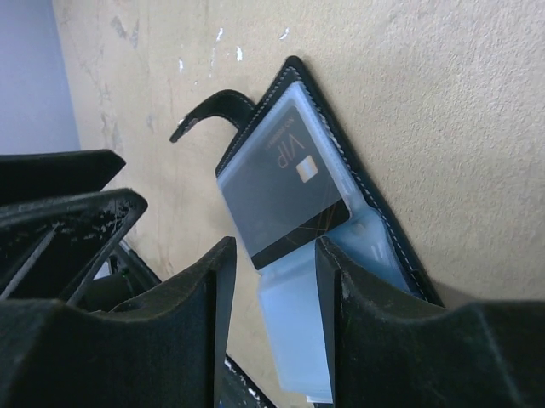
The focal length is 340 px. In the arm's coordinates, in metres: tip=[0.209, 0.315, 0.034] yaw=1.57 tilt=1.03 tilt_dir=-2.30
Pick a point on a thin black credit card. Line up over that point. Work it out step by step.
Thin black credit card: at (284, 201)
Spot straight below the gripper: (298, 236)
Error right in the picture ≈ -0.009 m
Error up in the picture ≈ 0.016 m
Picture right, in the arm's axes = (cos(yaw), sin(yaw)) = (cos(1.57), sin(1.57)) = (0.001, 1.000)
Picture up, in the arm's axes = (-sin(yaw), cos(yaw)) = (-1.000, 0.001)
Move = error right × picture right + error up × picture up = -0.009 × (0.001, 1.000) + 0.016 × (-1.000, 0.001) = (-0.016, -0.009) m
New position = tip + move = (0.209, 0.315) + (-0.016, -0.009) = (0.193, 0.306) m
Length of the move = √((-0.016)² + (-0.009)²) = 0.018 m
Lined up already (within 0.02 m)? 0.018 < 0.02, so yes
